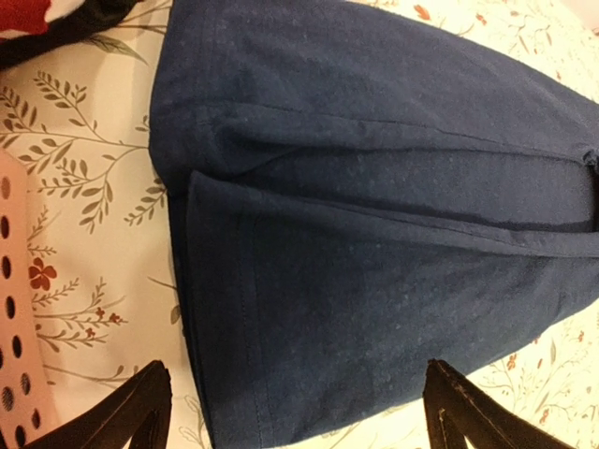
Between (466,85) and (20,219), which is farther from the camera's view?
(466,85)

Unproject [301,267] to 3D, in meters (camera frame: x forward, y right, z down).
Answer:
(0.138, 0.002, 0.021)

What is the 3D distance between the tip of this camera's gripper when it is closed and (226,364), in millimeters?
42

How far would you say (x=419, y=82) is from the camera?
0.550ft

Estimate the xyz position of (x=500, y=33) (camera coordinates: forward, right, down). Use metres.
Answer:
(0.217, 0.187, -0.172)

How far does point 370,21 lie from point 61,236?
19.8 cm

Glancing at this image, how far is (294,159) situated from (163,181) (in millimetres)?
58

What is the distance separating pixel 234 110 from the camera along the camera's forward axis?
13.1cm

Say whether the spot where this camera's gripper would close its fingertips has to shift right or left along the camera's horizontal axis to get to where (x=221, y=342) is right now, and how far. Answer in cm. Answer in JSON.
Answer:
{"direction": "left", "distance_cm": 3.1}

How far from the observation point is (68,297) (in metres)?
0.107

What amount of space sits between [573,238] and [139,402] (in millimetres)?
310

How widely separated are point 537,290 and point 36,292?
29.7 centimetres

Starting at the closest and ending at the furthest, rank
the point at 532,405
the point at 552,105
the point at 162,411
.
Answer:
the point at 162,411 < the point at 532,405 < the point at 552,105

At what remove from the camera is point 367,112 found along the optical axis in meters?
0.153

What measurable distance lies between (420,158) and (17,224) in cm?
20.2

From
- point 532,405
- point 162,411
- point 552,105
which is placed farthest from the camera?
point 552,105

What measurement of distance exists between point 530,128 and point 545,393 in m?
0.223

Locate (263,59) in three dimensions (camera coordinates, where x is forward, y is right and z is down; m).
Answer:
(0.139, -0.016, -0.077)

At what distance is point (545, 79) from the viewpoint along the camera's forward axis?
0.223m

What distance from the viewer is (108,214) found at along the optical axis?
11.7cm

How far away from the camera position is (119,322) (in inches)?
4.45

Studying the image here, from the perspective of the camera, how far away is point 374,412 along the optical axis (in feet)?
0.460

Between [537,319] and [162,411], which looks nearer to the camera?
[162,411]

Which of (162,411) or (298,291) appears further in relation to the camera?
(298,291)

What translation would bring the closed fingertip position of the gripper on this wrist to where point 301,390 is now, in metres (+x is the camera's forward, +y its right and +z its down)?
(0.036, 0.002, 0.025)

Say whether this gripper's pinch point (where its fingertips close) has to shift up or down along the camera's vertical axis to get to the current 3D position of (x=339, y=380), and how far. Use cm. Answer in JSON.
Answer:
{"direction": "down", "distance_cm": 2.3}

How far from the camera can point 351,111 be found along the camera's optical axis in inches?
5.91
